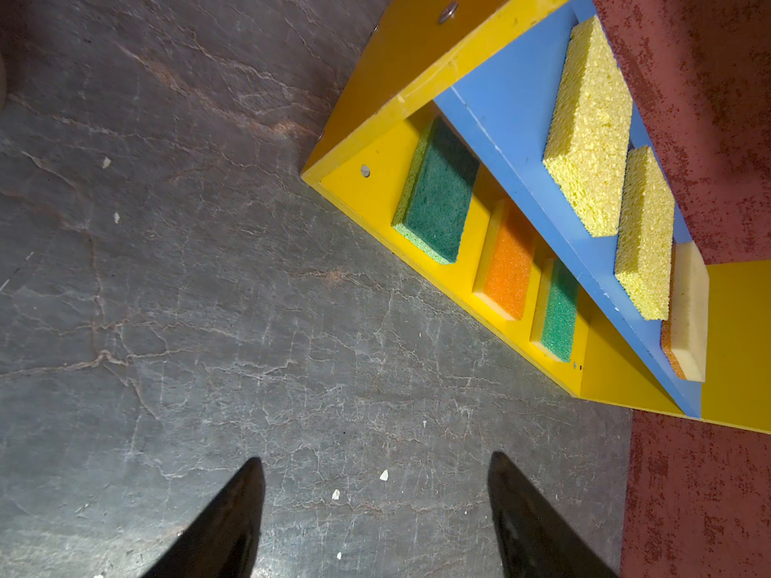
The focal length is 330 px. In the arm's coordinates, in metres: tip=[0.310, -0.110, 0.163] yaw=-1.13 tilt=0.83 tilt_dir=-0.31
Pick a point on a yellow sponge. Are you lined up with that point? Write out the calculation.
Yellow sponge: at (590, 127)
Going straight down, the gripper lands at: (232, 390)
Error right in the image ≈ 0.160 m
Error up in the image ≈ 0.152 m
Image right, in the arm's axes = (cos(yaw), sin(yaw)) = (cos(-1.13), sin(-1.13)) = (0.427, -0.904)
Image up, in the arm's axes = (-sin(yaw), cos(yaw)) = (0.904, 0.427)
Move = error right × image right + error up × image up = 0.160 × (0.427, -0.904) + 0.152 × (0.904, 0.427) = (0.206, -0.080) m
Target = tip + move = (0.310, -0.110) + (0.206, -0.080) = (0.516, -0.190) m
Length of the move = √(0.206² + (-0.080)²) = 0.221 m
Lined up (within 0.02 m)? 0.221 ≥ 0.02, so no
